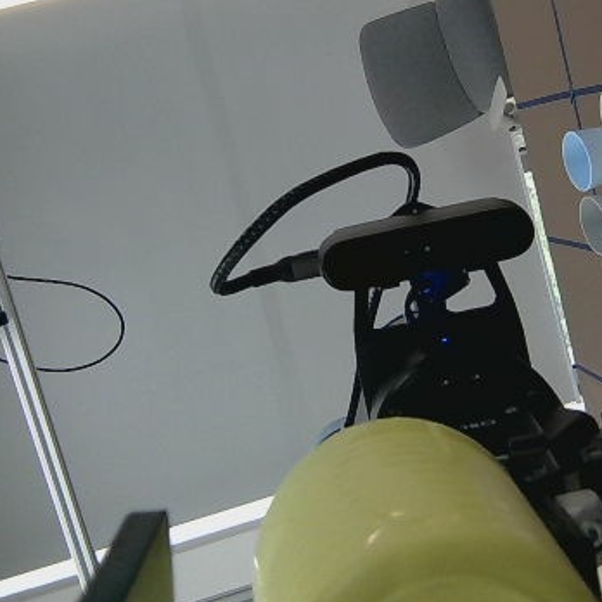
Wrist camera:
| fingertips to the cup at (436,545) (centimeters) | 0.6 |
